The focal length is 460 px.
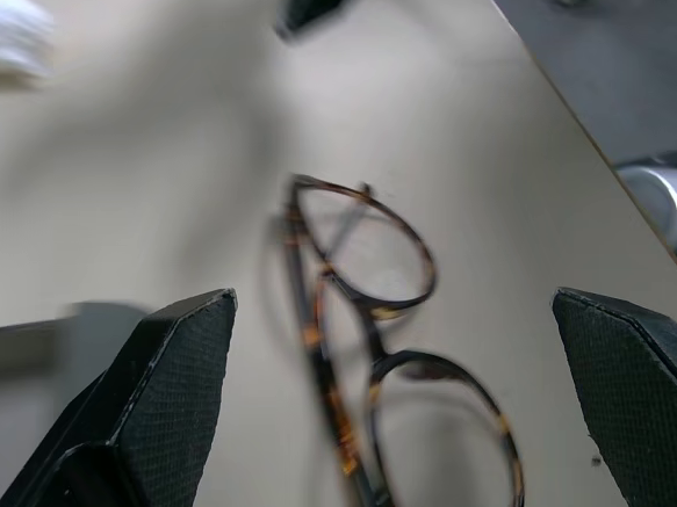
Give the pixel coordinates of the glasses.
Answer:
(379, 413)

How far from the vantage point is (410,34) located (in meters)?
0.23

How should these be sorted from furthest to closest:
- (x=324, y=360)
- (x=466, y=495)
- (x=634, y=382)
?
1. (x=324, y=360)
2. (x=466, y=495)
3. (x=634, y=382)

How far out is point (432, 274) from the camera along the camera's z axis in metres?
0.16

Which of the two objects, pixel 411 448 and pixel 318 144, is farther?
pixel 318 144

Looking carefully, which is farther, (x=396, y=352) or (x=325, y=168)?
(x=325, y=168)

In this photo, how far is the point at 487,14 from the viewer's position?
9.50 inches

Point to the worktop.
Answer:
[175, 181]

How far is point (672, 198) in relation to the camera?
289mm

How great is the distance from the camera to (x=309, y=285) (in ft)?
0.51

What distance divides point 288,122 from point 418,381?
0.12m

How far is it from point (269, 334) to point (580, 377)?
0.09 meters

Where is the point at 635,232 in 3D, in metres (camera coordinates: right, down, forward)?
(0.109, -0.008, 0.164)

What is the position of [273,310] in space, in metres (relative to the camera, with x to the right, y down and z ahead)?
(-0.021, 0.019, 0.150)

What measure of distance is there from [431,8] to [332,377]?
0.21 meters

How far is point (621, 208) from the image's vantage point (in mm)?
171

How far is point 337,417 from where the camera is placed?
13.1 centimetres

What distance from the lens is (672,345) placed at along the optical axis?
67 millimetres

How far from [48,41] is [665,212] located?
0.38 meters
